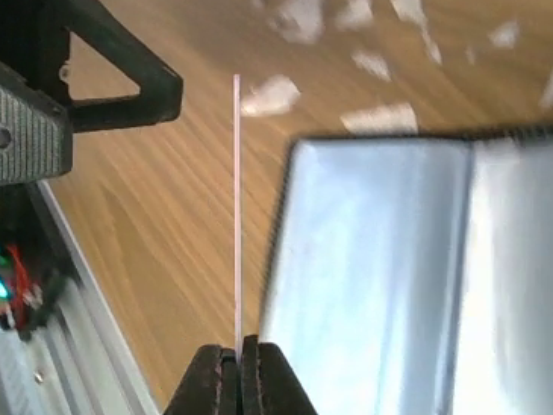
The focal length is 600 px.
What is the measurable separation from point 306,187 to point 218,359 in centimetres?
14.7

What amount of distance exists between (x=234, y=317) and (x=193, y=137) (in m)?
0.10

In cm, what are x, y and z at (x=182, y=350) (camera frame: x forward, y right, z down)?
(28.3, -4.5, 6.8)

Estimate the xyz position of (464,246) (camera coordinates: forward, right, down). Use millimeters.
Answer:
(180, 55, 11)

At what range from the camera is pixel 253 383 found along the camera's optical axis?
0.265 feet

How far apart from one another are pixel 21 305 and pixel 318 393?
10.51 inches

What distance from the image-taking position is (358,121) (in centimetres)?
22.7

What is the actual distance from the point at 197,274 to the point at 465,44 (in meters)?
0.16

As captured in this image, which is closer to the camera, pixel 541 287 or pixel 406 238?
pixel 541 287

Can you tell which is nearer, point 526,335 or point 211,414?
point 211,414

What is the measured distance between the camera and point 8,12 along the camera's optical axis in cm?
19.4

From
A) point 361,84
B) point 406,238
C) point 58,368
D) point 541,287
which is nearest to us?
point 541,287

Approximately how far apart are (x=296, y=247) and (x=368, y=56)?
0.08 meters

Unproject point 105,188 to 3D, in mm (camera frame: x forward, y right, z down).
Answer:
(359, -105, -12)

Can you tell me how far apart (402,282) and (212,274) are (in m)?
0.11

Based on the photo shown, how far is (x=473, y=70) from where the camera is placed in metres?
0.20

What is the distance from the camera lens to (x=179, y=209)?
0.986ft

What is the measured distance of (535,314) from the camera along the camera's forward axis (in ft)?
0.53

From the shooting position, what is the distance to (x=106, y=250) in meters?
0.35

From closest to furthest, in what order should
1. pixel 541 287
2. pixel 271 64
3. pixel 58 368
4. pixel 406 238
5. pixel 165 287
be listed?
1. pixel 541 287
2. pixel 406 238
3. pixel 271 64
4. pixel 165 287
5. pixel 58 368

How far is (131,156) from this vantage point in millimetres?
344

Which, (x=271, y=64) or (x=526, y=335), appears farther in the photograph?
(x=271, y=64)

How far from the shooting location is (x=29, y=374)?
38.8 centimetres
